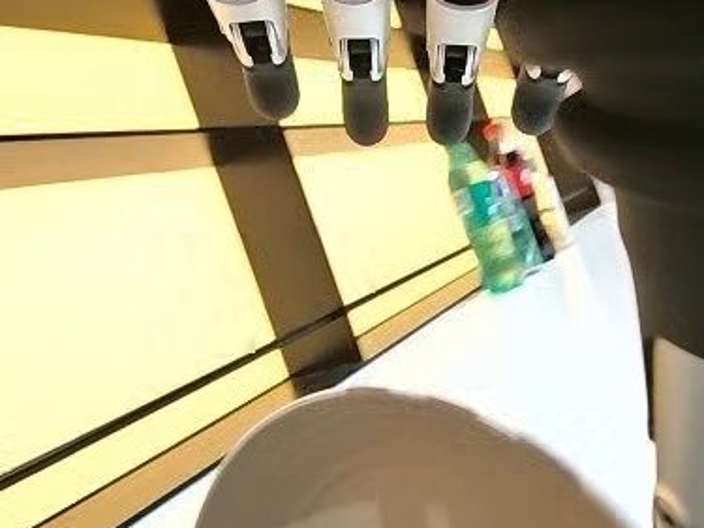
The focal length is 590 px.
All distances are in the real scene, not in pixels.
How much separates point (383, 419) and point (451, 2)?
0.12 meters

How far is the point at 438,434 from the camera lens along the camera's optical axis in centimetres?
17.3

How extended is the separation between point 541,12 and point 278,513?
16.5 cm

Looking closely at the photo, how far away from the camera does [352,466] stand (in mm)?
184

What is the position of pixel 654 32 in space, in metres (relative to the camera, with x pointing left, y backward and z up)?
(-0.027, -0.050, 0.021)

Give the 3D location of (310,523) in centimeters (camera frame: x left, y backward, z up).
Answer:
(1.2, -18.4, -7.9)

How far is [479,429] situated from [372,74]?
0.351 ft

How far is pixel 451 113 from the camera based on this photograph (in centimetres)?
17.9

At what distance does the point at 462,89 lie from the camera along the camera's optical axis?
0.17 meters

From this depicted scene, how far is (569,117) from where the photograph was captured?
6.5cm

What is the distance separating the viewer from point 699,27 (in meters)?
0.05

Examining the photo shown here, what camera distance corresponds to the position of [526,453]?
0.16 meters

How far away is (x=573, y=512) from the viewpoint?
0.15m

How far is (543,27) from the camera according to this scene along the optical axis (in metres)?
0.06

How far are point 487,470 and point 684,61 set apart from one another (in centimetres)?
14.3

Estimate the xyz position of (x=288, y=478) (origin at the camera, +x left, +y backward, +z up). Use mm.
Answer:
(19, -183, -65)
